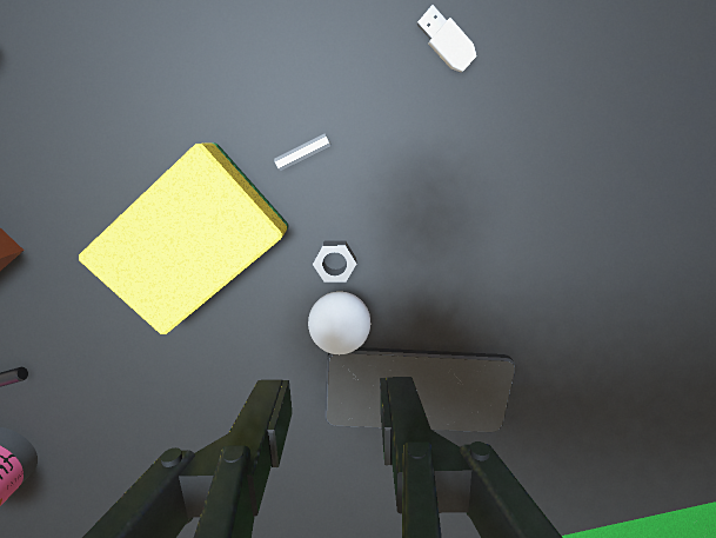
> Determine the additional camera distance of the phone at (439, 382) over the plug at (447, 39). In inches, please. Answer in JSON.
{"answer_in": 3}
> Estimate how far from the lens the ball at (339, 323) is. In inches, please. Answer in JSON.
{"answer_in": 10}
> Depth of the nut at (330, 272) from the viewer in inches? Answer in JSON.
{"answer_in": 10}
